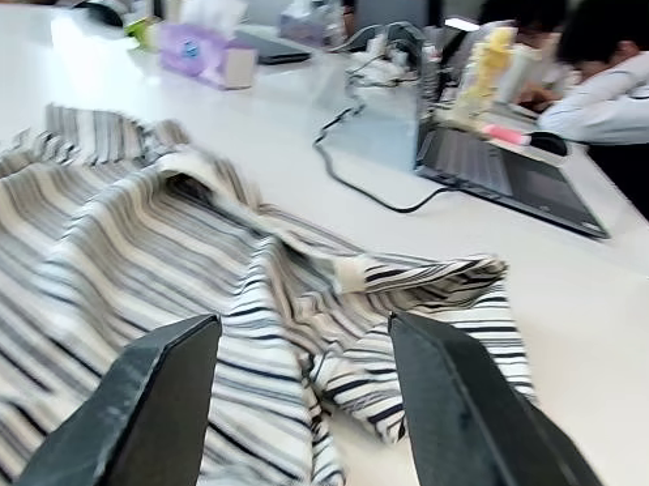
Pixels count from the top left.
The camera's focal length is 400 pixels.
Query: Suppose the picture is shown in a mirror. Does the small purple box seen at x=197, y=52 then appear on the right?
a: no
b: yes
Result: b
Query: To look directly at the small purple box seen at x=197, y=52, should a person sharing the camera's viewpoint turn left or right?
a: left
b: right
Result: a
